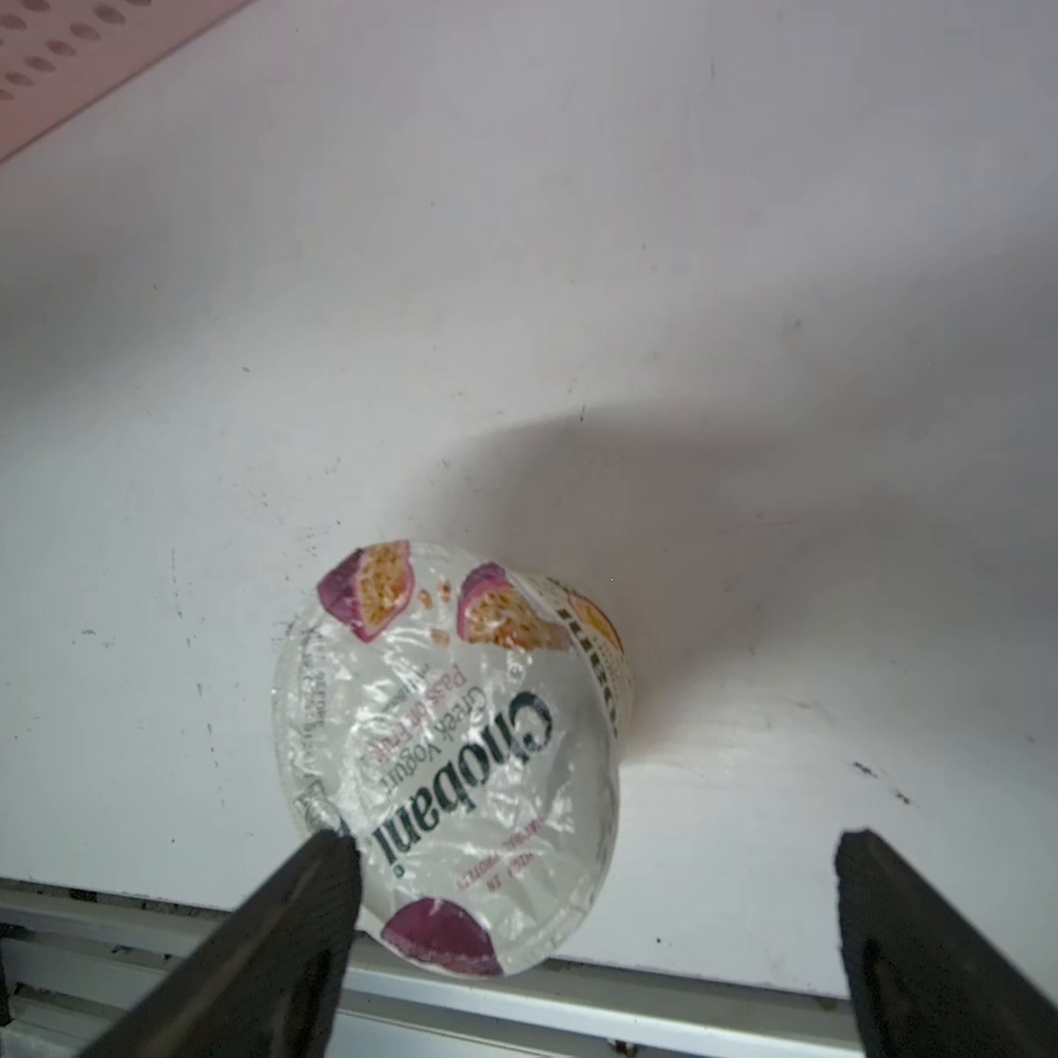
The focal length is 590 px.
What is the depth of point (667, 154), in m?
0.163
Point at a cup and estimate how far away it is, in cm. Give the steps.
Pixel: (455, 759)
Edge pixels: (429, 968), (461, 553)
Size in pixels = sqrt((461 - 429)**2 + (968 - 553)**2) = 416 px
True size ~ 9.2 cm
Distance from the camera = focal length * true size / size in pixels = 590 * 9.2 / 416 = 13.0 cm
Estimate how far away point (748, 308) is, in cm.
15.7
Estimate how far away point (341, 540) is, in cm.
21.4
